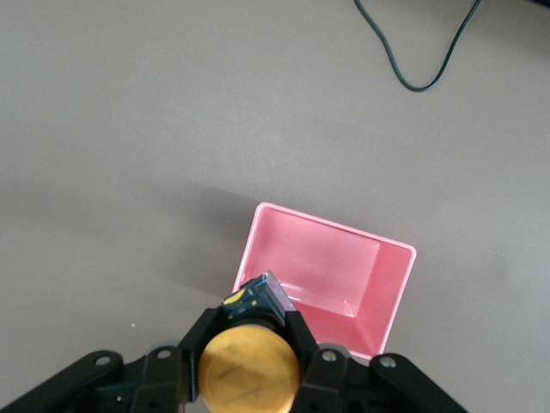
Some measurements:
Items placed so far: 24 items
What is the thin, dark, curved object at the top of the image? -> A cable
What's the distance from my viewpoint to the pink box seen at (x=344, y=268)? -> 35.8 centimetres
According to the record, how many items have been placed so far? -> 24 items
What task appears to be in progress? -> The gripper appears to be placing a held object into a container or lifting it out.
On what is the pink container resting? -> A plain grey surface
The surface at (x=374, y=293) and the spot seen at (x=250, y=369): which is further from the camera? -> the surface at (x=374, y=293)
